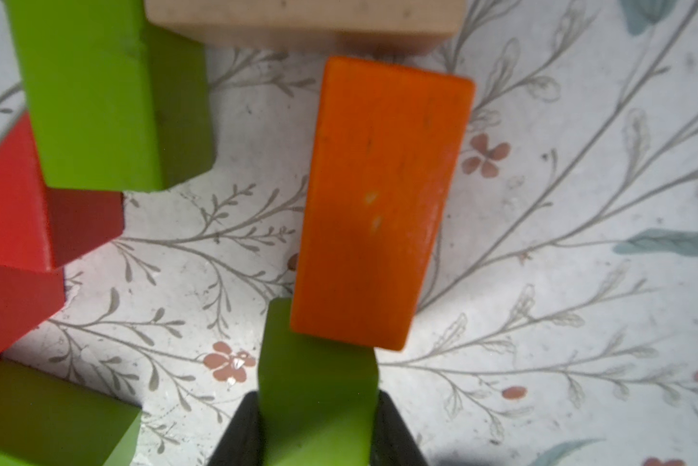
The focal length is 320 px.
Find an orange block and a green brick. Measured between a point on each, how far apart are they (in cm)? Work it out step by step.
Orange block: pixel (394, 113), depth ≈ 6.3 cm
Green brick: pixel (317, 375), depth ≈ 7.7 cm
Difference in the image plane ≈ 5.5 cm
Depth difference = 7.7 - 6.3 = 1.4 cm
Straight-line distance = √(difference in the image plane² + depth difference²) = √(5.5² + 1.4²) = 5.7 cm
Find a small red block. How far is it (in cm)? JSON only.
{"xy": [15, 223], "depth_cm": 8.1}
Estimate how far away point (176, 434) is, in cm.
13.8
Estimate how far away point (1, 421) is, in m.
0.114
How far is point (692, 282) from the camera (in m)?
0.096
